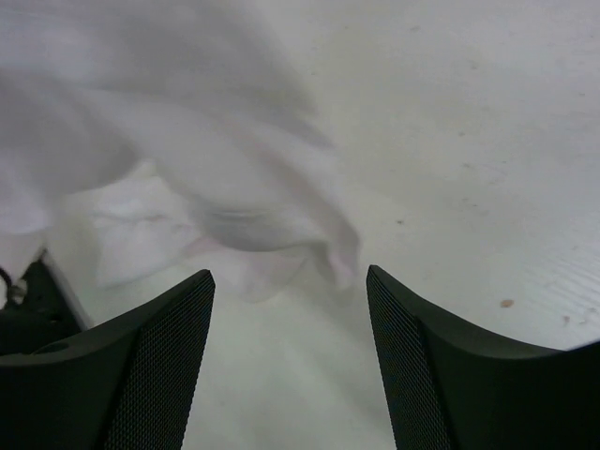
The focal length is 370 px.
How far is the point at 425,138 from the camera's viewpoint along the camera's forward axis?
0.23 meters

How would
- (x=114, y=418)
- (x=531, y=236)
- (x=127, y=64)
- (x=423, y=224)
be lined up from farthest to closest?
(x=127, y=64)
(x=423, y=224)
(x=531, y=236)
(x=114, y=418)

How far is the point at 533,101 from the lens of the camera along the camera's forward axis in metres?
0.20

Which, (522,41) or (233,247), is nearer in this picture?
(522,41)

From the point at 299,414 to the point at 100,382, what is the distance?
173 millimetres

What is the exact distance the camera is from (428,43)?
9.55 inches

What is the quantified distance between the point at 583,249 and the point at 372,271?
108 millimetres

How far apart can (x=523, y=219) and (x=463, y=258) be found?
0.115 ft

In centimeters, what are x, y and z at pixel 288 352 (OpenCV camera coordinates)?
(-0.8, 7.8, 23.0)

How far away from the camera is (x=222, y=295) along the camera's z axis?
0.27 m

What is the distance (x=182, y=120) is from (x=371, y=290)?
27.6 centimetres

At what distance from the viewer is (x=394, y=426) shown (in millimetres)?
111

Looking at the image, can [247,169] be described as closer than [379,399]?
No

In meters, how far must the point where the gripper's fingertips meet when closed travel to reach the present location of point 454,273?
0.10

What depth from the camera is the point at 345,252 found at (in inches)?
9.03

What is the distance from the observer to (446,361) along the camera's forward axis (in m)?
0.07

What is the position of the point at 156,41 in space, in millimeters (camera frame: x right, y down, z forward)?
(-164, -210, 412)

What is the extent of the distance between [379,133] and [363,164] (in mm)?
23

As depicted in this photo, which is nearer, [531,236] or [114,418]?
[114,418]

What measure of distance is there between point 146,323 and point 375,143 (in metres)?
0.19

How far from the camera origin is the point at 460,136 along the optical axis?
0.21 metres

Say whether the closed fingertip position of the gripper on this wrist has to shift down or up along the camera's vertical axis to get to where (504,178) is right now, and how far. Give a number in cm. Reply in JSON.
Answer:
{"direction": "up", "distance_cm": 4.6}

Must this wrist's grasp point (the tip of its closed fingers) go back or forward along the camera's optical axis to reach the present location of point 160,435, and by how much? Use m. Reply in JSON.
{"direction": "back", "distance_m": 0.054}

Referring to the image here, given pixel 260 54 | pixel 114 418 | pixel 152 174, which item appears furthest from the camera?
pixel 152 174

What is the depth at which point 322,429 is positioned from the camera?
8.17 inches

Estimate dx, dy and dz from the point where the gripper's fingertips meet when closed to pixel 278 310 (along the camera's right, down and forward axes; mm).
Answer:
(-10, 34, 92)

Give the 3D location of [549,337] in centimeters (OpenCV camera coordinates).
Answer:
(11.5, 5.1, 16.9)
